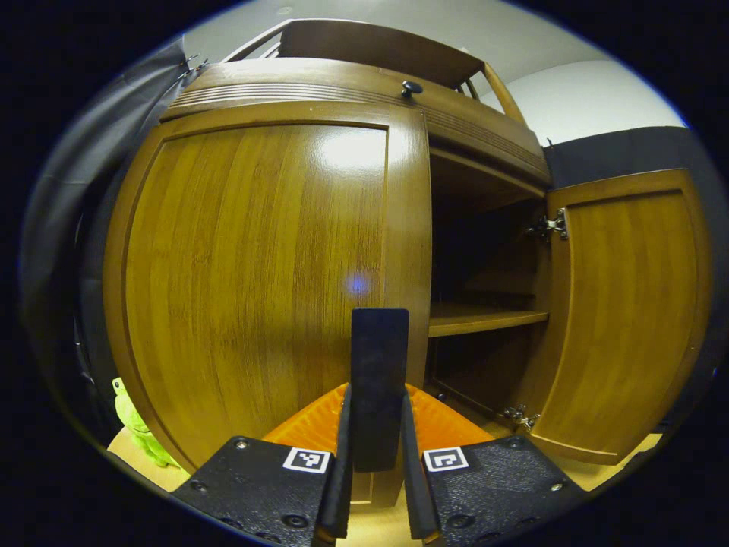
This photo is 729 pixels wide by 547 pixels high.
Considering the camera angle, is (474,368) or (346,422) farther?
(474,368)

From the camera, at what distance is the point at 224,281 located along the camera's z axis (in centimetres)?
14.8

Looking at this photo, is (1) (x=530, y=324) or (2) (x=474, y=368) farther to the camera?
(2) (x=474, y=368)

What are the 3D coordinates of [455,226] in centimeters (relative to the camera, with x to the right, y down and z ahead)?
(20.4, -12.3, 51.3)

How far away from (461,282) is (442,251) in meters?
0.11

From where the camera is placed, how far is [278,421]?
5.30 inches

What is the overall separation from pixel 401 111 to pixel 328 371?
241 mm

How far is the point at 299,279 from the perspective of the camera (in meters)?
0.15

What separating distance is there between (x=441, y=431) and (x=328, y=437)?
46 mm

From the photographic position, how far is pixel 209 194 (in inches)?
5.34

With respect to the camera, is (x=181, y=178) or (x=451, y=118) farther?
(x=451, y=118)

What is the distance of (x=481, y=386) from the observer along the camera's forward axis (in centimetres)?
37.7

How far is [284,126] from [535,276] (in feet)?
1.24

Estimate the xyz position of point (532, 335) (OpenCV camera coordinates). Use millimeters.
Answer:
(253, 106, 292)

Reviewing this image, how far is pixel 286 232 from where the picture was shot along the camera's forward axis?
0.480 feet

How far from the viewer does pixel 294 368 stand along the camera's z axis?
14.1cm

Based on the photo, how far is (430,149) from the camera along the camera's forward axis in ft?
0.73

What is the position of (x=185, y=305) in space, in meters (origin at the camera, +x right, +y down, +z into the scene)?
(-0.130, 0.025, 0.140)

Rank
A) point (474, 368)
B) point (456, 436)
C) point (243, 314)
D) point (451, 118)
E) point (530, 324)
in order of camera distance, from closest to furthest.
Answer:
point (456, 436) → point (243, 314) → point (451, 118) → point (530, 324) → point (474, 368)

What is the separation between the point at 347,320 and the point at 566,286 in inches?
11.77

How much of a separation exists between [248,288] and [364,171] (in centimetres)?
11.9

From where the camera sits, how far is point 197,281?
5.71 inches

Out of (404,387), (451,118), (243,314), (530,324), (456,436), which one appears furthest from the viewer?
(530,324)
